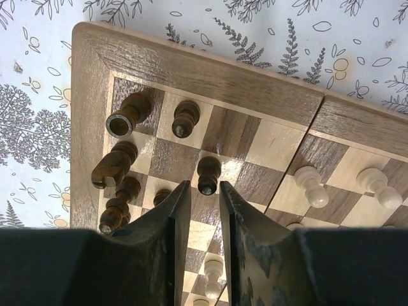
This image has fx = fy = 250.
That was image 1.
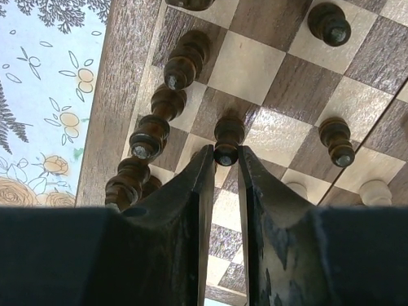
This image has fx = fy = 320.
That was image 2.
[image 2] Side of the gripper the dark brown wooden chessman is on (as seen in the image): right
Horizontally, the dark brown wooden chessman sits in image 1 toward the left.
